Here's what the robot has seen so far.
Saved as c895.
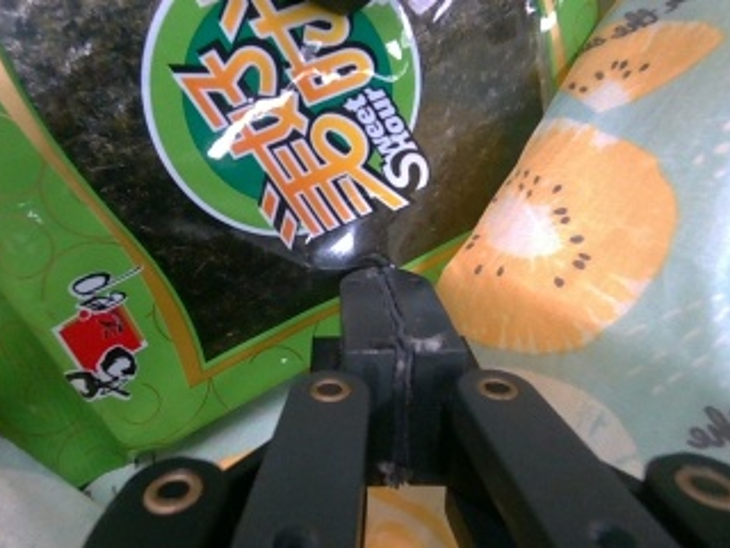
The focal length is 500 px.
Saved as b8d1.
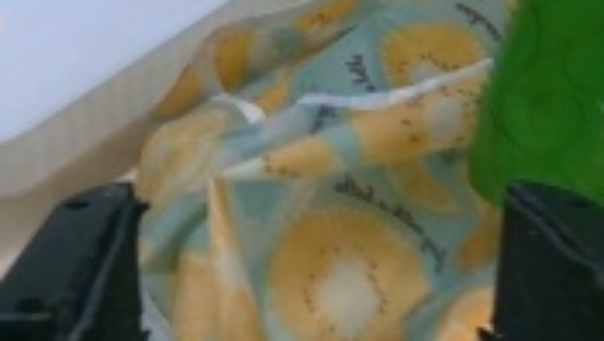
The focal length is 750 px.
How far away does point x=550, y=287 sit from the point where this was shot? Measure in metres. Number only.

0.085

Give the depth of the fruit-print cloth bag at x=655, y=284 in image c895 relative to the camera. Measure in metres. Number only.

0.081

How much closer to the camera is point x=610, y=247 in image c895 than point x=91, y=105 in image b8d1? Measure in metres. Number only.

0.135

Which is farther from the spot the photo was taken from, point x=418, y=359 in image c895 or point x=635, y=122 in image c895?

point x=635, y=122 in image c895

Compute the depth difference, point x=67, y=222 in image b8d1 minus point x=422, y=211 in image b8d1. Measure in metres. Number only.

-0.126

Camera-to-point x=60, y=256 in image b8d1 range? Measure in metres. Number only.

0.082

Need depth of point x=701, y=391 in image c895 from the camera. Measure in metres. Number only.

0.074

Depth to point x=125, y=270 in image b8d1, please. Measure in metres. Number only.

0.090

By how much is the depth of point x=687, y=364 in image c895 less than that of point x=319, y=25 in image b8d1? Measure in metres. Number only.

0.204

